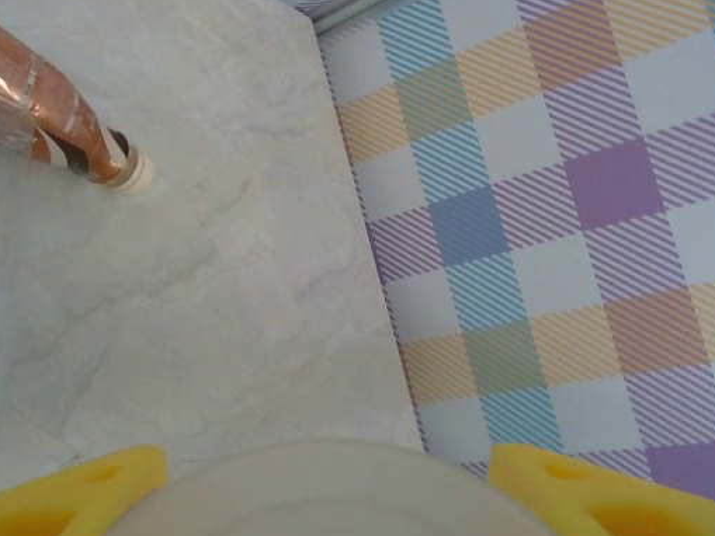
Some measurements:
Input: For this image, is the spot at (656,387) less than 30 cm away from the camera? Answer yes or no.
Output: no
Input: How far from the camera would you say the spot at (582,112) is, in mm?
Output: 662 mm
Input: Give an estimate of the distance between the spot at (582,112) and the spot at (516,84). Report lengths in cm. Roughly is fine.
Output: 9 cm
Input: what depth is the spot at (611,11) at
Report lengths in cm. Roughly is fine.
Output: 64 cm
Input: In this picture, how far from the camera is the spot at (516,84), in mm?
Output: 689 mm
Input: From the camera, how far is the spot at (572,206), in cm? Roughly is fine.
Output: 67 cm
